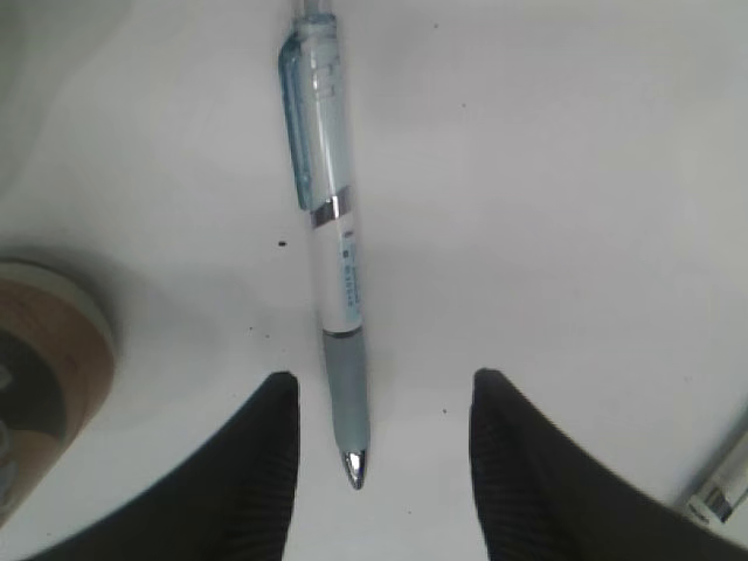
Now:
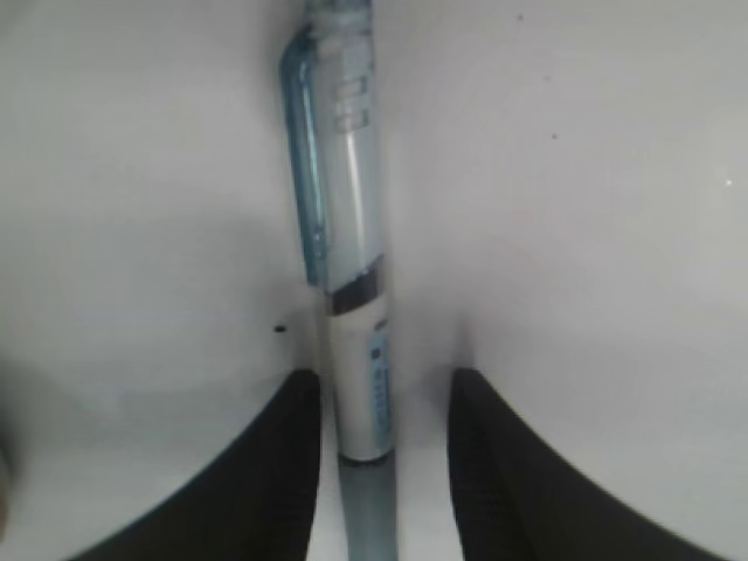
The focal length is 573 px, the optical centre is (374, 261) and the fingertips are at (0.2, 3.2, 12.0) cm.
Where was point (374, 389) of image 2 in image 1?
[345, 280]
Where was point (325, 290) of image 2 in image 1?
[310, 211]
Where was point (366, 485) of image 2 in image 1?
[341, 351]
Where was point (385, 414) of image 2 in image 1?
[353, 299]
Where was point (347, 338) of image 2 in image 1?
[325, 242]
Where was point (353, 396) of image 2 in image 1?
[330, 285]
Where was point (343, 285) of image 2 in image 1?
[321, 205]
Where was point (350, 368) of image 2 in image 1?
[327, 265]
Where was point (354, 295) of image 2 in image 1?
[329, 211]
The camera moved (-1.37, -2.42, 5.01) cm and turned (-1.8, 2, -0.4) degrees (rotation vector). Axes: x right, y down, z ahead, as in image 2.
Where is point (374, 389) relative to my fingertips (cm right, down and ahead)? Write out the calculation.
In image 1: (345, 280)
Lens distortion: small
Corrected for the turn = (345, 280) rotated by (1.8, -2, 0.4) degrees = (325, 262)
Disparity in y = 262 - 389 = -127 px
Pixels from centre = 262 - 261 = 1 px
Depth = (focal length * move down - pixels from centre * move ahead) / disparity = (573 * (-2.42) - 1 * 5.01) / (-127) = (-1386.66 - 5.01) / (-127) = -1391.67 / (-127) = 11.0 cm
Right of the camera = (x - centre x) * depth / focal length = (374 - 374) * 11.0 / 573 = 0.0 cm
Down from the camera = (y - centre y) * depth / focal length = (389 - 261) * 11.0 / 573 = 2.5 cm
Offset = (right, down, depth) - fingertips = (0.0, 2.5, 11.0) - (0.2, 3.2, 12.0) = (-0.2, -0.7, -1.0) cm
Between the fingers? maybe
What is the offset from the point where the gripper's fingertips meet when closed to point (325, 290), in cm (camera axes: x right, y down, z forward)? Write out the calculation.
In image 1: (310, 211)
Lens distortion: small
Corrected for the turn = (310, 211) rotated by (1.8, -2, 0.4) degrees = (290, 192)
Disparity in y = 192 - 290 = -98 px
Pixels from centre = 192 - 261 = -69 px
Depth = (focal length * move down - pixels from centre * move ahead) / disparity = (573 * (-2.42) - (-69) * 5.01) / (-98) = (-1386.66 - (-345.69)) / (-98) = -1040.97 / (-98) = 10.6 cm
Right of the camera = (x - centre x) * depth / focal length = (325 - 374) * 10.6 / 573 = -0.9 cm
Down from the camera = (y - centre y) * depth / focal length = (290 - 261) * 10.6 / 573 = 0.5 cm
Offset = (right, down, depth) - fingertips = (-0.9, 0.5, 10.6) - (0.2, 3.2, 12.0) = (-1.1, -2.7, -1.4) cm
Between the fingers? no
